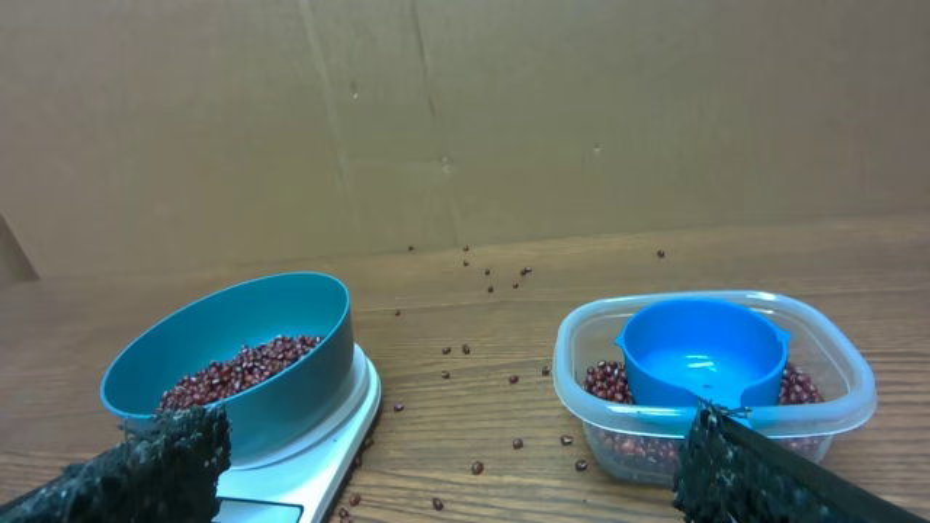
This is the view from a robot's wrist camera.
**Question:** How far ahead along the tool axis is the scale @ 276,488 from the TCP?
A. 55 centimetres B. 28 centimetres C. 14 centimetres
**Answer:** C. 14 centimetres

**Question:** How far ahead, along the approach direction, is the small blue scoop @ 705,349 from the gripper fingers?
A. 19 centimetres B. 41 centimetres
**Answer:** A. 19 centimetres

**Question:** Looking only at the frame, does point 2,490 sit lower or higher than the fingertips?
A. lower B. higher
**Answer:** A. lower

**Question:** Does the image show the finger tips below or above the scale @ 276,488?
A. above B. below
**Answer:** A. above

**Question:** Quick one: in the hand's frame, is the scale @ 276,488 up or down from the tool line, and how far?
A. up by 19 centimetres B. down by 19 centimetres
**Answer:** B. down by 19 centimetres

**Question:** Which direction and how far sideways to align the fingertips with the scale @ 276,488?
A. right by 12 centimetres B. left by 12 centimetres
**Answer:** B. left by 12 centimetres

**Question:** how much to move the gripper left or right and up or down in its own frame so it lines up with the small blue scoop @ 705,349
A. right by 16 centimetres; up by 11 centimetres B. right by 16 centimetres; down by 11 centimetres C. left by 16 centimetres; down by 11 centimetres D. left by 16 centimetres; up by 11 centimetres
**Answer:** B. right by 16 centimetres; down by 11 centimetres

